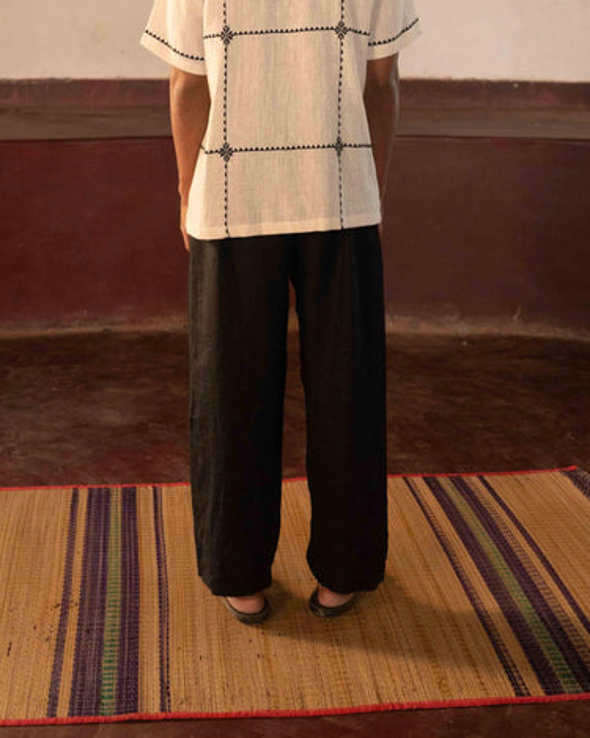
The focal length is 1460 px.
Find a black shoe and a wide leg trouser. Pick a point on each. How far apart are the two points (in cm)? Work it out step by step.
Black shoe: at (326, 608), depth ≈ 336.8 cm
Wide leg trouser: at (258, 405), depth ≈ 312.1 cm
Gap across the image ≈ 49.8 cm
Depth gap = 336.8 - 312.1 = 24.7 cm
Total distance = sqrt(gap across the image^2 + depth gap^2) = sqrt(49.8^2 + 24.7^2) = 55.6 cm
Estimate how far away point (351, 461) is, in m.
3.169
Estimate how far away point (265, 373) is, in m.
3.098
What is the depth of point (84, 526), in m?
3.761
